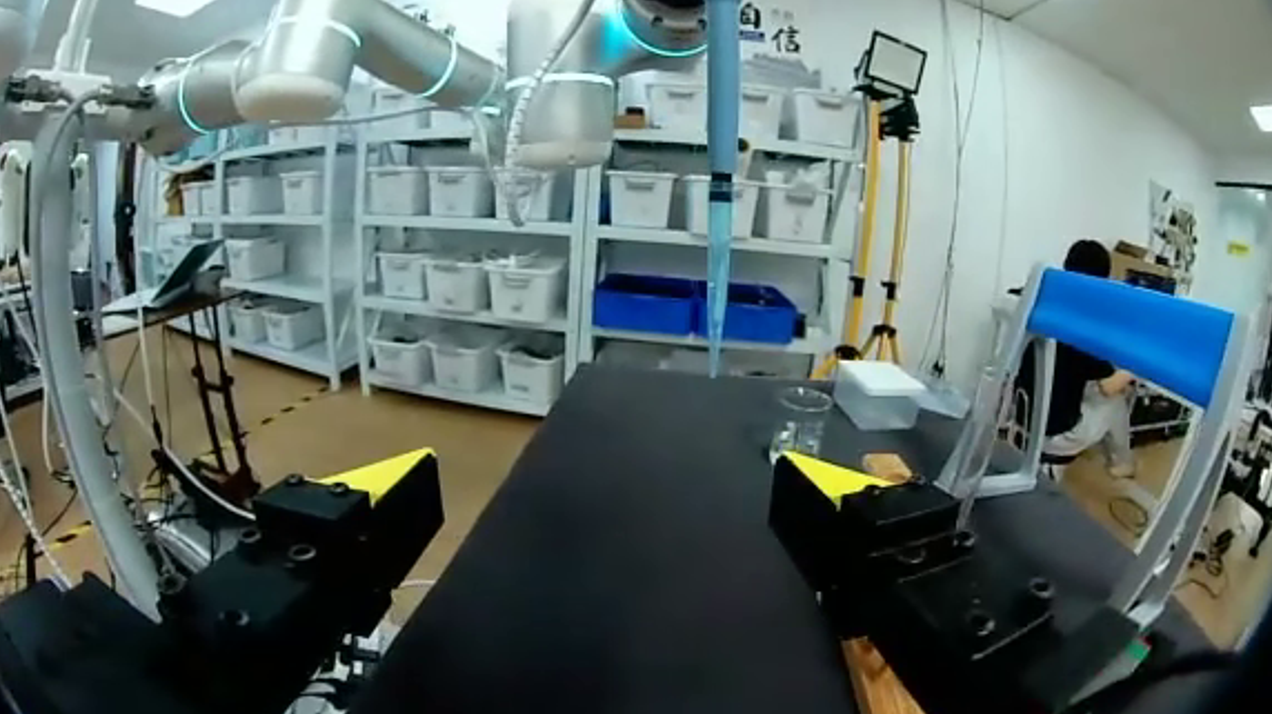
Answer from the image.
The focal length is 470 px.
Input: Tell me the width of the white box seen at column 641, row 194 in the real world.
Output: 9.9 in
